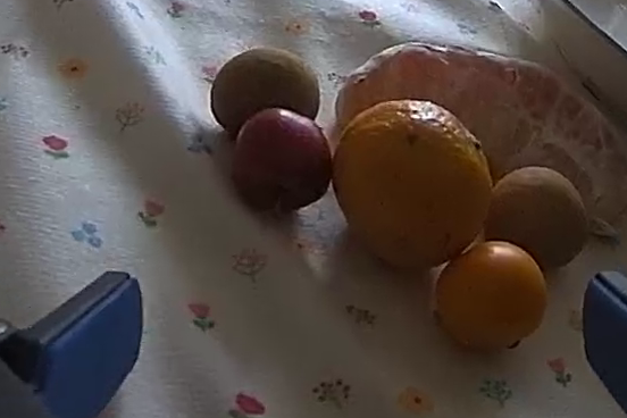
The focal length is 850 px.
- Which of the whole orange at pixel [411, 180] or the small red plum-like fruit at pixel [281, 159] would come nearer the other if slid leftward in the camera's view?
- the whole orange
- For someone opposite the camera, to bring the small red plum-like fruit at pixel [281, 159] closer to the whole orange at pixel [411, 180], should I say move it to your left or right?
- left
